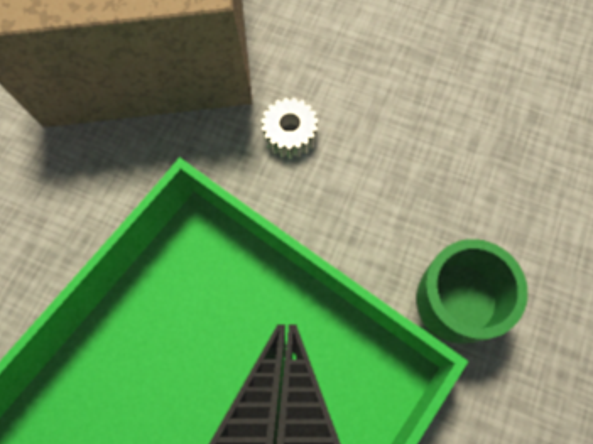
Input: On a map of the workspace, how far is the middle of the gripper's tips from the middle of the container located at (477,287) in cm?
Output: 7
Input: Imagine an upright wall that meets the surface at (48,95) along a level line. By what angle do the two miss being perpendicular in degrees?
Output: 90
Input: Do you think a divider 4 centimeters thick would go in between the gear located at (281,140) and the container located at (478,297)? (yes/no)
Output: Yes.
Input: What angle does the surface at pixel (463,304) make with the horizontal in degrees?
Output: 0
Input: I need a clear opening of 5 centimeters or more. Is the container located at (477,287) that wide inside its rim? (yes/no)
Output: No.
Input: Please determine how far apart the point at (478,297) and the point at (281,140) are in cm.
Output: 10
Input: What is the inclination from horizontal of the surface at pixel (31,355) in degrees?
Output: 90
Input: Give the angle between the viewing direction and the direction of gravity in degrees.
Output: 18
